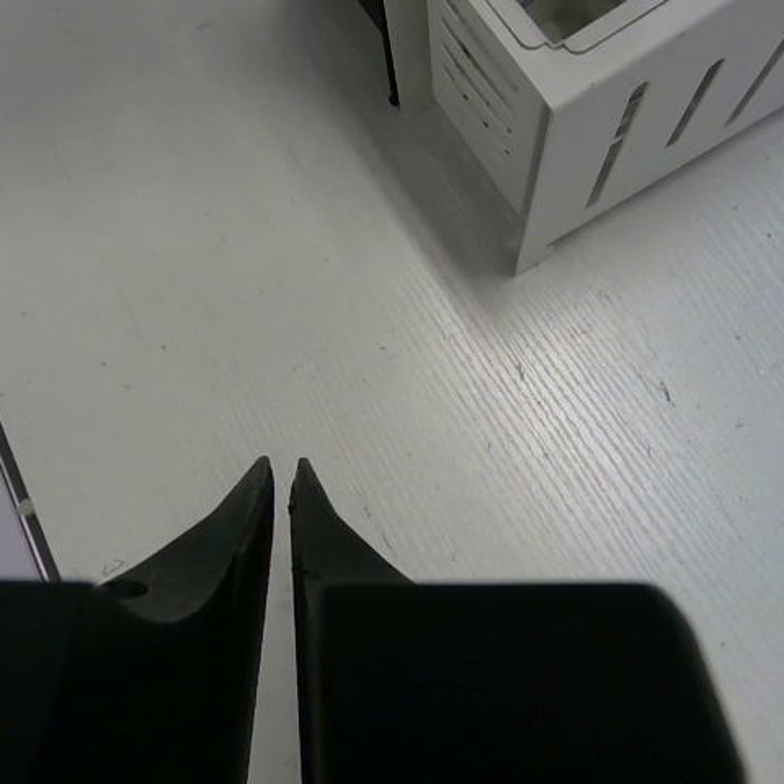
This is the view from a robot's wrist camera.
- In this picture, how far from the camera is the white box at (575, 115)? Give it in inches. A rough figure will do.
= 7
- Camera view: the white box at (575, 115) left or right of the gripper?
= right
